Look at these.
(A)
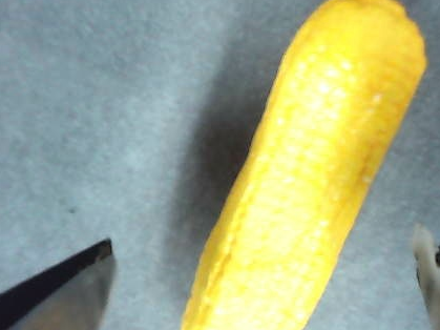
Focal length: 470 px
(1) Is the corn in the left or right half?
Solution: right
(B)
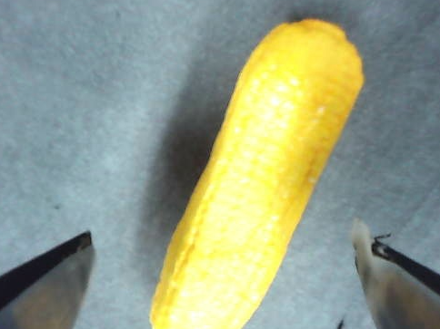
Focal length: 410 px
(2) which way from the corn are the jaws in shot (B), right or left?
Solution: left
